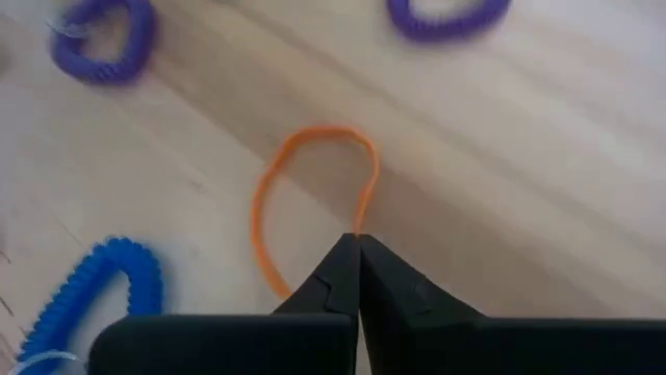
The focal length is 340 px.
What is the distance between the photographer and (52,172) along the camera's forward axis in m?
0.14

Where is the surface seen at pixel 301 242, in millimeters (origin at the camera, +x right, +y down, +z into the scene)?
(-10, 19, 120)

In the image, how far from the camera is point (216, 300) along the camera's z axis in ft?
0.38

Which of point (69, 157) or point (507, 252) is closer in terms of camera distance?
point (507, 252)

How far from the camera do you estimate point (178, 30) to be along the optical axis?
0.511ft

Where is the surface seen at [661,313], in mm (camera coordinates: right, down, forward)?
(101, 38, 102)

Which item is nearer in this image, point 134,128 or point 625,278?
point 625,278

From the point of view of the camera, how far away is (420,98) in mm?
132

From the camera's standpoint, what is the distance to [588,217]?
0.369 feet

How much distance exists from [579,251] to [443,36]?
0.10 m

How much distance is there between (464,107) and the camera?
5.09 inches

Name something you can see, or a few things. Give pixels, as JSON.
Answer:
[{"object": "orange band", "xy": [311, 188]}]

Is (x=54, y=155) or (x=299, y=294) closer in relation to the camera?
(x=299, y=294)

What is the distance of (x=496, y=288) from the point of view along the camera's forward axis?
4.29 inches

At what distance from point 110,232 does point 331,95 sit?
101 mm

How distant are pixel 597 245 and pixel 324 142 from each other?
0.10 metres

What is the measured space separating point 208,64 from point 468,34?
11.2 cm

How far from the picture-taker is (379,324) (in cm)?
7.6
